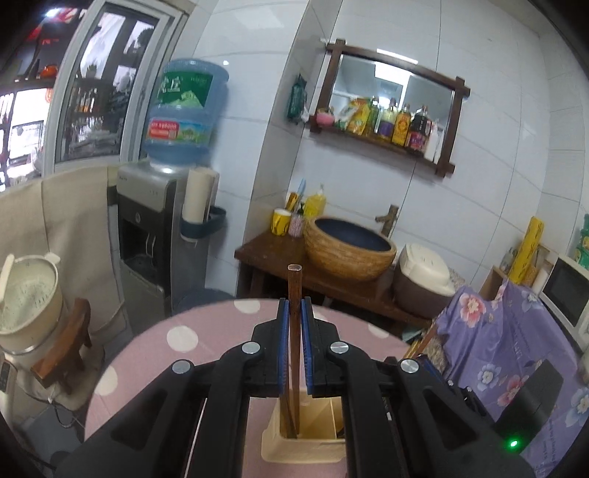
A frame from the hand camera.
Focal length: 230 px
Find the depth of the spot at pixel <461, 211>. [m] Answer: About 0.933 meters.
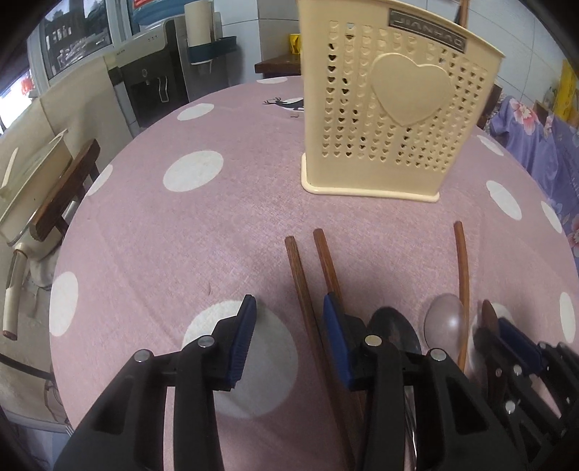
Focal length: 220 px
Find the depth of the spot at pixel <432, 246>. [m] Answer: About 0.147 meters.
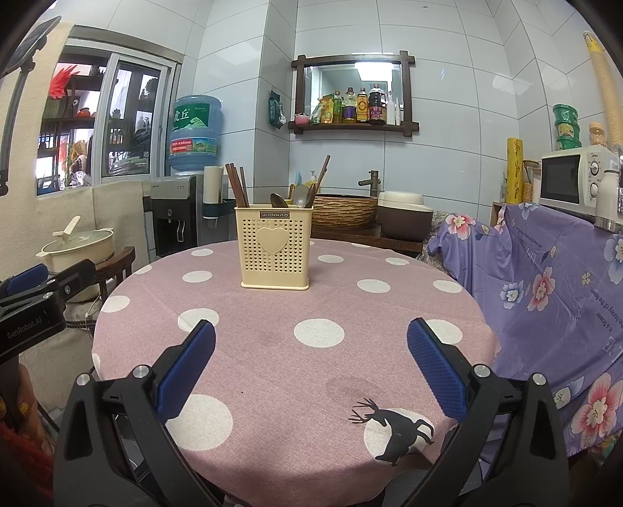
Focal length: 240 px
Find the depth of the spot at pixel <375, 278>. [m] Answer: About 0.524 meters.
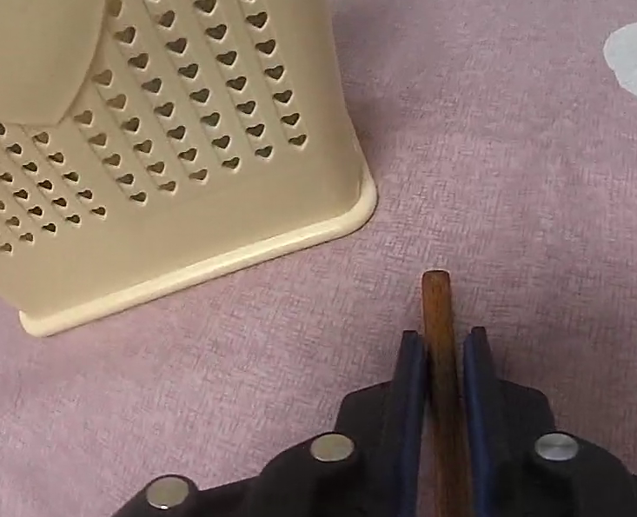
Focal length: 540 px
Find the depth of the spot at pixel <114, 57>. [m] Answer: About 0.099 meters.
